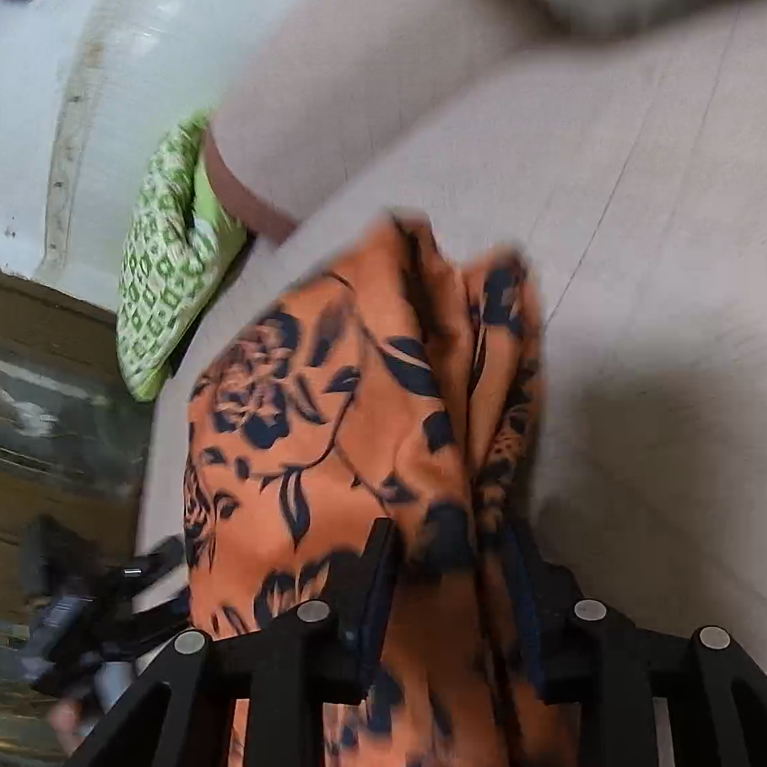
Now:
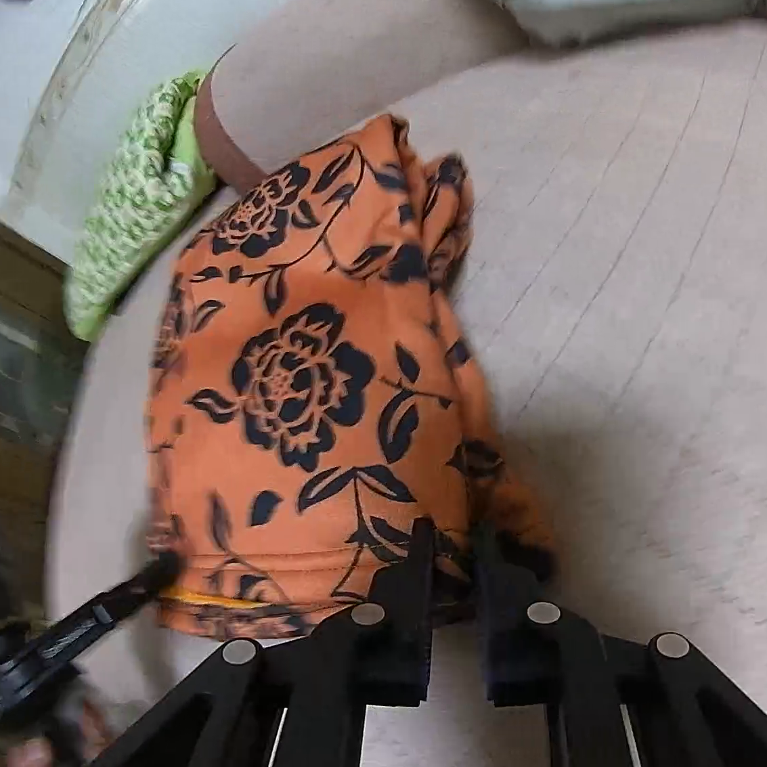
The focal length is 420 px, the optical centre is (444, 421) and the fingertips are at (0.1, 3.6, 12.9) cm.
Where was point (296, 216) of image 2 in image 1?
[296, 400]
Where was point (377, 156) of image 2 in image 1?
[382, 323]
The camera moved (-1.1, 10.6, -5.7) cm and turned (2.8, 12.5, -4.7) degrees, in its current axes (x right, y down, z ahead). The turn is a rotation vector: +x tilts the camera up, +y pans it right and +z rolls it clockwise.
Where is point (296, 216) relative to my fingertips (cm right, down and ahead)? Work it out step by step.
Match in image 1: (296, 400)
Lens distortion: too large to triangulate
Depth ≈ 19.4 cm
Right of the camera ≈ -7.9 cm
Down from the camera ≈ -10.9 cm
From the fingertips = (right, down, depth) - fingertips = (-7.9, -10.9, 19.4) - (0.1, 3.6, 12.9) = (-8.0, -14.5, 6.5) cm
Is that point where the fingertips would close? no
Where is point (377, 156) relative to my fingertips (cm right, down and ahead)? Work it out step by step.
Match in image 1: (382, 323)
Lens distortion: too large to triangulate
Depth ≈ 17.9 cm
Right of the camera ≈ -3.4 cm
Down from the camera ≈ -13.4 cm
From the fingertips = (right, down, depth) - fingertips = (-3.4, -13.4, 17.9) - (0.1, 3.6, 12.9) = (-3.5, -17.0, 5.0) cm
Is that point where the fingertips would close? no
